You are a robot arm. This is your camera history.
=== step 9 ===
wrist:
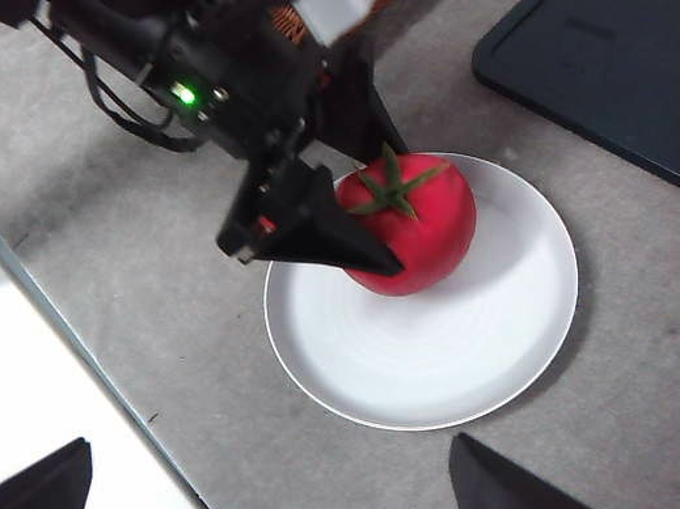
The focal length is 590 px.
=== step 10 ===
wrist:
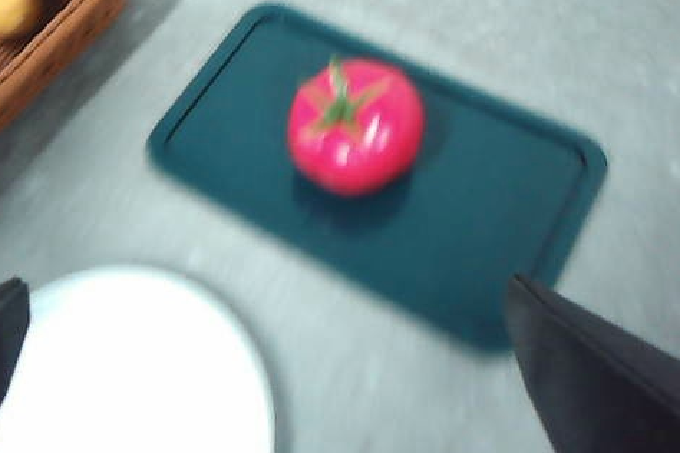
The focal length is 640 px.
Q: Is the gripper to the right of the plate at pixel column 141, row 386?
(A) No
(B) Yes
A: (B)
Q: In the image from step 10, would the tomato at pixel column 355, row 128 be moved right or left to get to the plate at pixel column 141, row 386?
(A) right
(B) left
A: (B)
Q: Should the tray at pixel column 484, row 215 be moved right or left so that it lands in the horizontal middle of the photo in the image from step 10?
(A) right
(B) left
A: (B)
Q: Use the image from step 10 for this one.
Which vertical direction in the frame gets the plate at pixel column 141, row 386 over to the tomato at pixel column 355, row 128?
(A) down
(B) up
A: (B)
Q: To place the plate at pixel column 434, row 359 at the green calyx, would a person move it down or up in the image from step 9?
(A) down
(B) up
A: (B)
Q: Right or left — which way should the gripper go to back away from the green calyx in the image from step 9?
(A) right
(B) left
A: (B)
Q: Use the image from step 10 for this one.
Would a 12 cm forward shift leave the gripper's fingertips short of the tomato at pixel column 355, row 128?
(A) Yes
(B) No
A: (A)
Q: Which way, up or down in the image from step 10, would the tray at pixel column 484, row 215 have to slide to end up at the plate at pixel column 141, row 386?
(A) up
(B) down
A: (B)
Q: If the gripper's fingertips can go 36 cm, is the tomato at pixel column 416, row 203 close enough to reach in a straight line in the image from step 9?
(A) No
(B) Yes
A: (B)
